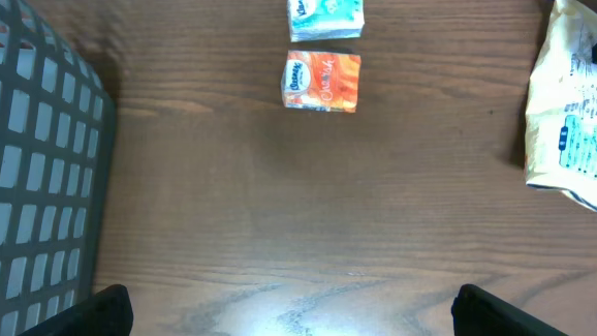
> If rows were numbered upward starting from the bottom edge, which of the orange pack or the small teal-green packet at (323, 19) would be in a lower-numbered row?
the orange pack
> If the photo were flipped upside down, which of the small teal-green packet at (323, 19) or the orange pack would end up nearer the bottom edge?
the small teal-green packet
